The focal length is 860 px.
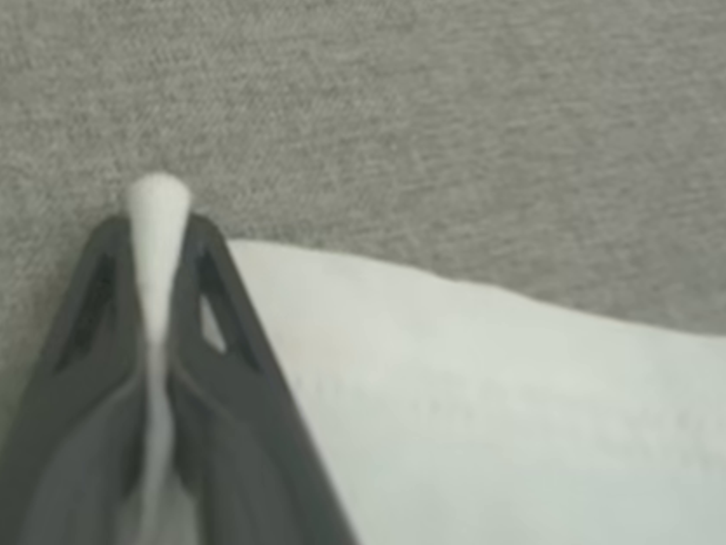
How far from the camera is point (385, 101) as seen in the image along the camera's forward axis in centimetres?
12.1

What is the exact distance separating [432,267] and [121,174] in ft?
0.13

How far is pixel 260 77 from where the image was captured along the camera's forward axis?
0.11 metres

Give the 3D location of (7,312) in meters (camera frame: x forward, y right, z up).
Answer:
(0.086, -0.037, -0.005)

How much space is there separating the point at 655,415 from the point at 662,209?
3.3 cm

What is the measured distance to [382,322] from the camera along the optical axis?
104mm

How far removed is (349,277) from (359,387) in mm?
14

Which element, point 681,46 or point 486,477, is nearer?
point 486,477

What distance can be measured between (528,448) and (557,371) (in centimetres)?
1.1

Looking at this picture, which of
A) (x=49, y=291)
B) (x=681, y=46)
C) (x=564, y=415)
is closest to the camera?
(x=49, y=291)

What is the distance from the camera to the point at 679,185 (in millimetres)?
139

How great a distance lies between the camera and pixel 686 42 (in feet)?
0.51

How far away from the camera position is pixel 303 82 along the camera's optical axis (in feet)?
0.38

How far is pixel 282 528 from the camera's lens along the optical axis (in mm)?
66

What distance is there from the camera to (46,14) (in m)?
0.10

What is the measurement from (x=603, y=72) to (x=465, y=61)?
25 millimetres

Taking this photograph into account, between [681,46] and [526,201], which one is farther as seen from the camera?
[681,46]

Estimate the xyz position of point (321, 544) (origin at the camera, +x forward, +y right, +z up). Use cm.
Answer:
(6.6, -0.3, -2.0)

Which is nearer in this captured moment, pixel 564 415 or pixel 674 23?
pixel 564 415

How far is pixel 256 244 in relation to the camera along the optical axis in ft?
0.34

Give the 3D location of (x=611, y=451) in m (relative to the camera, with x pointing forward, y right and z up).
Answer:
(0.112, 0.029, -0.021)

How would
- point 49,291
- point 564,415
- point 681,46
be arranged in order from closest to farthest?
point 49,291 → point 564,415 → point 681,46

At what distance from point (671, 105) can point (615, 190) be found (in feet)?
0.08
